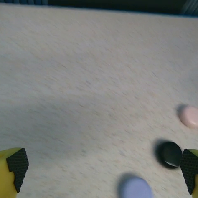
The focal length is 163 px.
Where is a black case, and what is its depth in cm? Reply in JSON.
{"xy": [169, 153], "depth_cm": 27.7}
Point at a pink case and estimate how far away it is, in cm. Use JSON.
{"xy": [190, 116], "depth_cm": 33.1}
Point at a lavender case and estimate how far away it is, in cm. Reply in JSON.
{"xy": [135, 187], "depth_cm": 23.9}
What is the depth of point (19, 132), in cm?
25.9
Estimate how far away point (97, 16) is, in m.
0.478
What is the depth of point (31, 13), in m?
0.419
